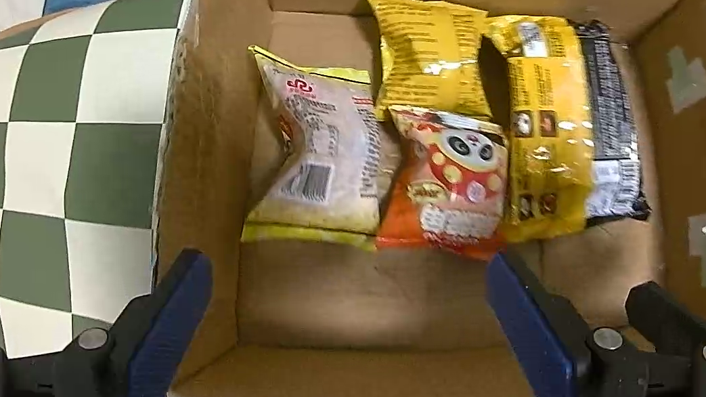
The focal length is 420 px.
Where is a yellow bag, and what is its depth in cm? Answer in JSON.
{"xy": [428, 53], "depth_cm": 25.0}
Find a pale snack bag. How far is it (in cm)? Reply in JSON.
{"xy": [324, 154], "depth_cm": 21.1}
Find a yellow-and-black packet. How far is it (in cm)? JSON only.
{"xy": [568, 126], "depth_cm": 24.2}
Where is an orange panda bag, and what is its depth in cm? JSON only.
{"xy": [447, 181], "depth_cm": 22.6}
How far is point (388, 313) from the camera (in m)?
0.244
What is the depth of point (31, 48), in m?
0.287
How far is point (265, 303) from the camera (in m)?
0.244
